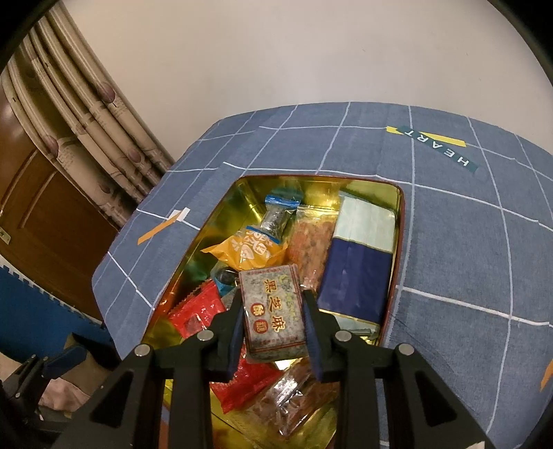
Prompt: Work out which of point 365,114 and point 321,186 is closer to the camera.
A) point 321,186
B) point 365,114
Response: A) point 321,186

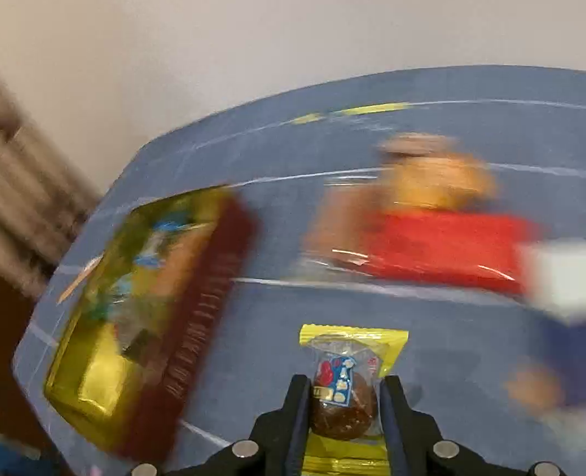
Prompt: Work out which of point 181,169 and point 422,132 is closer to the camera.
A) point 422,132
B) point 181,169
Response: A) point 422,132

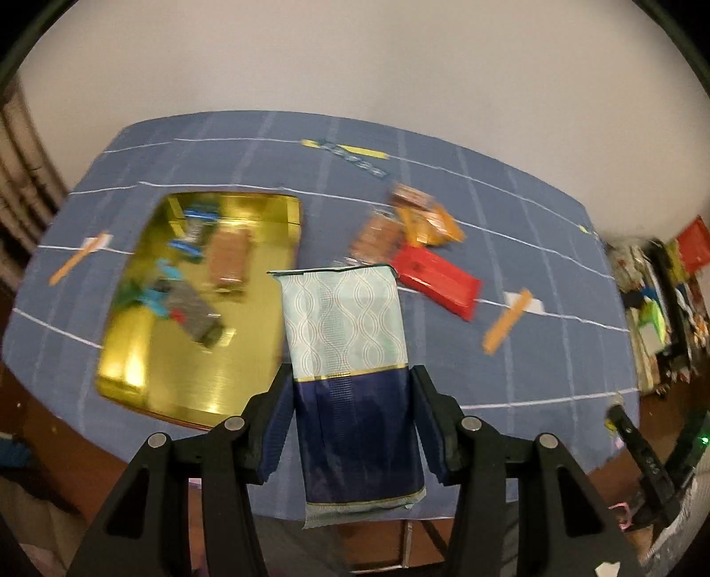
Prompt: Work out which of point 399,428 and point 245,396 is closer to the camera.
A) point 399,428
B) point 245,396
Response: A) point 399,428

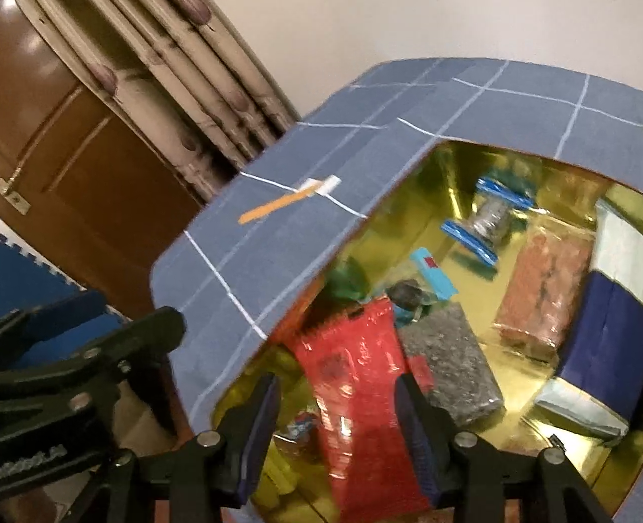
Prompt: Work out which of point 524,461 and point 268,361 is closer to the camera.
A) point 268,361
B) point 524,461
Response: B) point 524,461

